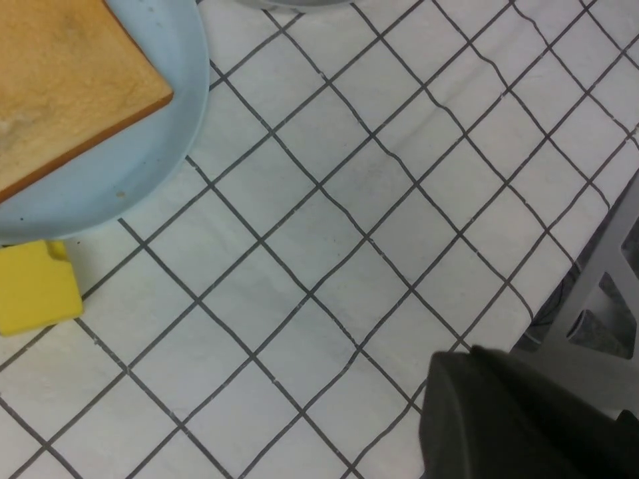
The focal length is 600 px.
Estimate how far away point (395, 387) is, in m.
0.330
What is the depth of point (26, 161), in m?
0.279
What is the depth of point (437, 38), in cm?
37.9
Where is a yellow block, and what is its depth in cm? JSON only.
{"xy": [28, 271], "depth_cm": 25.6}
